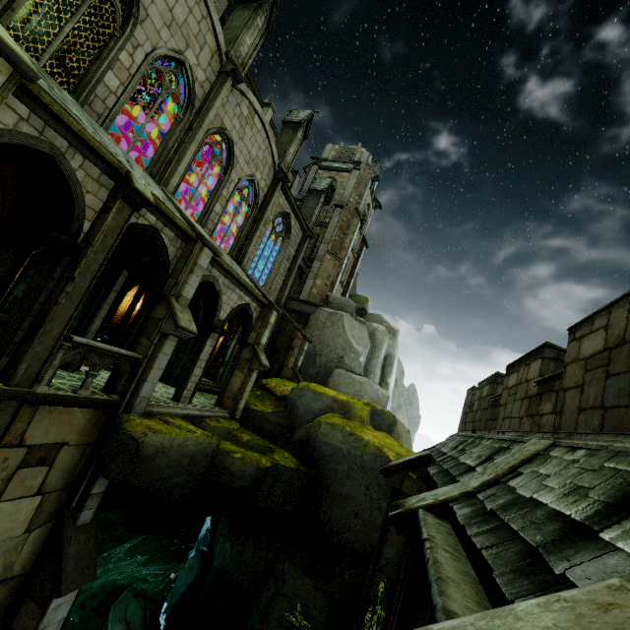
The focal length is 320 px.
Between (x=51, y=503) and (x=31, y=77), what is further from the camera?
(x=51, y=503)

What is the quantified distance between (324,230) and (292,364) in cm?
1295

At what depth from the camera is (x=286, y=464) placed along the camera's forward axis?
12.1 m

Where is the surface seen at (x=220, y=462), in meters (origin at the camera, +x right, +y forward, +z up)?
(-3.14, 10.41, -4.87)

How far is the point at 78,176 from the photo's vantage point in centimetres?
696

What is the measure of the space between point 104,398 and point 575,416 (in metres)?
10.2

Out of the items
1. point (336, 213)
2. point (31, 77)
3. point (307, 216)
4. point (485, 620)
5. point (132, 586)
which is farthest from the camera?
point (336, 213)

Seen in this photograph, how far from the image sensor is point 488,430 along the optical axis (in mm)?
8602

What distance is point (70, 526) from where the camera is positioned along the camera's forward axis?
26.5 feet

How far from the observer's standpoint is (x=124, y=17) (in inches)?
377

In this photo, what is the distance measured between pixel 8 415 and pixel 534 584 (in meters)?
9.06

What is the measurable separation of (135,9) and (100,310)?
9.40 m

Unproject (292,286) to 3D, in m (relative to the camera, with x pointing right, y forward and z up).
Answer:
(-1.80, 25.58, 2.28)

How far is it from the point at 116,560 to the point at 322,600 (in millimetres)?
14671

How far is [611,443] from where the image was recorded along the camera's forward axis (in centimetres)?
334

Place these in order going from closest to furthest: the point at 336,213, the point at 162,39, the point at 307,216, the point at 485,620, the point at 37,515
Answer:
the point at 485,620, the point at 37,515, the point at 162,39, the point at 307,216, the point at 336,213

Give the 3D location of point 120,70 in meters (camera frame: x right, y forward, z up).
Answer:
(-6.00, 9.73, 7.55)

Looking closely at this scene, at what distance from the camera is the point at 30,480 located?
735cm

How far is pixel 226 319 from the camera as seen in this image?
43.6ft

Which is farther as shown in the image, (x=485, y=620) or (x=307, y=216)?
(x=307, y=216)

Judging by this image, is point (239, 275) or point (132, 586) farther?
point (132, 586)

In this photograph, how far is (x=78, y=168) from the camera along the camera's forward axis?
22.7 ft

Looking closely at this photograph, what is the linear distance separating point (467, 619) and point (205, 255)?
10299 mm
